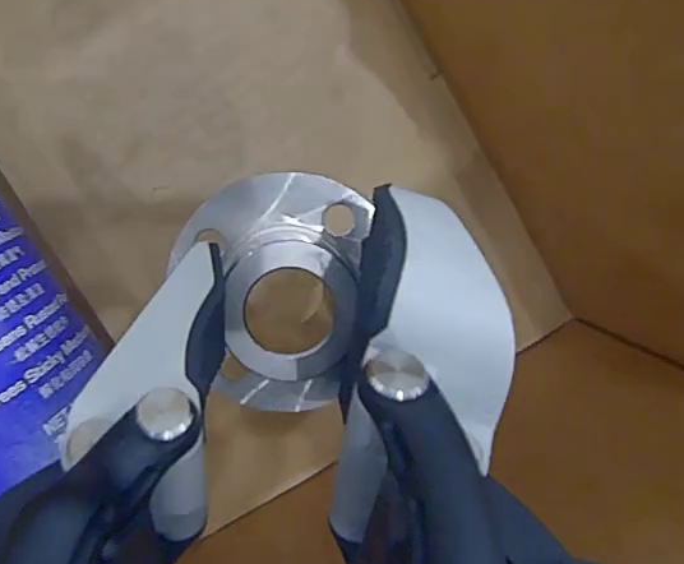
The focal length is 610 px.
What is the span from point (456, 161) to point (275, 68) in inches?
3.00

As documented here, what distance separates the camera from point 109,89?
203mm

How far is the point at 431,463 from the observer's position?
3.15 inches

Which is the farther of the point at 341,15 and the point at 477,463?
the point at 341,15

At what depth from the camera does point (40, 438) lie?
0.16 metres

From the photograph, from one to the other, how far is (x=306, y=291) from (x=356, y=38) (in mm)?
126

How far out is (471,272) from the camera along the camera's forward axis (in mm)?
99

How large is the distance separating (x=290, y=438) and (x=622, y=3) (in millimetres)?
184

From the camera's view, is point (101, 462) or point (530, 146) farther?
point (530, 146)

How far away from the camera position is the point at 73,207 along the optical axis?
0.21 meters

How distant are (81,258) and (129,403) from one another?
144 mm

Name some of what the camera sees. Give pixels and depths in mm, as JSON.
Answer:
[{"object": "box", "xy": [676, 18], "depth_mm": 117}]

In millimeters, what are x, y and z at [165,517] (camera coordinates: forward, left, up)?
(86, 25, -34)

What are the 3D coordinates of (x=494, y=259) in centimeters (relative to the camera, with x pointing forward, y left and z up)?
(24.3, -5.8, 0.9)

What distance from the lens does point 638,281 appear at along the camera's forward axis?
0.20m

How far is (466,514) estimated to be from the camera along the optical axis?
74mm

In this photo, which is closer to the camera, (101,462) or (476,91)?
(101,462)

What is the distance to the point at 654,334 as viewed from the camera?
0.676ft
